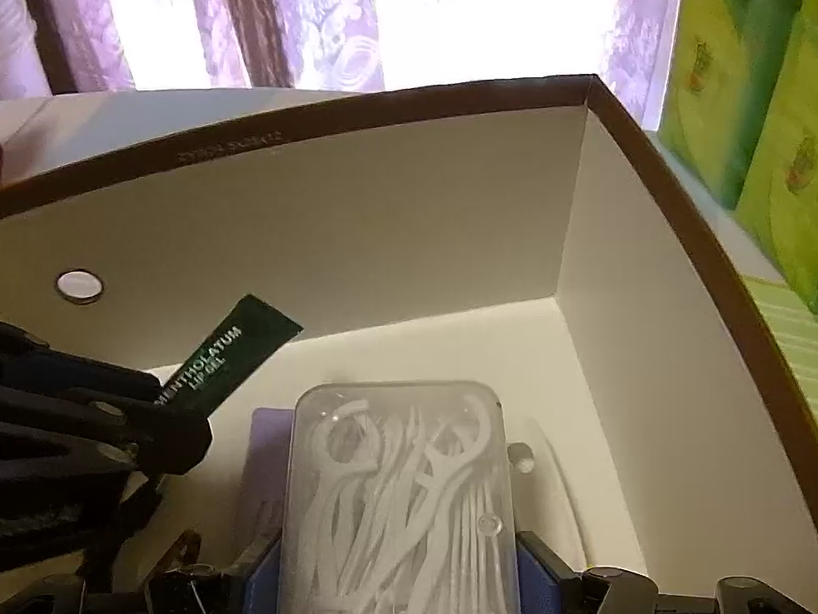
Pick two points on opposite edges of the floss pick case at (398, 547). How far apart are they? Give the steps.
Real span: about 5.0 cm
Endpoints: (282, 551), (515, 544)
Span in pixels = sqrt((515 - 282)^2 + (551 - 544)^2) = 233 px
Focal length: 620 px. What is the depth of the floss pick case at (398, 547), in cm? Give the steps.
Depth = focal length * real span / span in pixels = 620 * 5.0 / 233 = 13.3 cm
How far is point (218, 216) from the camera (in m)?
0.20
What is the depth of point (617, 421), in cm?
22.2
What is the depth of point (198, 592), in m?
0.10
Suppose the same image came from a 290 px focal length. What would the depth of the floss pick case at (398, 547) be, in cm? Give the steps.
Depth = focal length * real span / span in pixels = 290 * 5.0 / 233 = 6.2 cm
